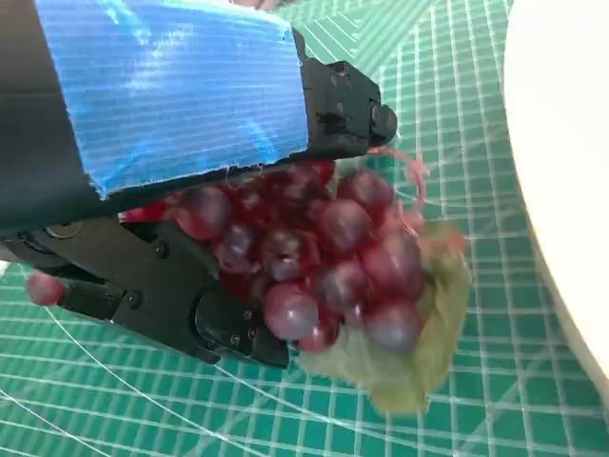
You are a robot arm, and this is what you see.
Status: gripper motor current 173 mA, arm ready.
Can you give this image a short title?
Gripper reaching for red grapes
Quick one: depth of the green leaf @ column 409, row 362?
approx. 116 mm
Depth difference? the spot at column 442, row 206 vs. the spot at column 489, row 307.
approx. 29 mm
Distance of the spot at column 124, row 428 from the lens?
approx. 145 mm
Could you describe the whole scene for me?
A bunch of dark red grapes with a pale green leaf-like piece beneath it sits on a green mat printed with white grid lines. Black gripper parts, one wrapped in blue tape, reach in from the left. The curved edge of a white object fills the right side.
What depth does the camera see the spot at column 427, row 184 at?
approx. 160 mm
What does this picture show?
A black gripper with blue tape on it is over a bunch of dark red grapes on a green cutting mat.
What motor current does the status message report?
173 mA
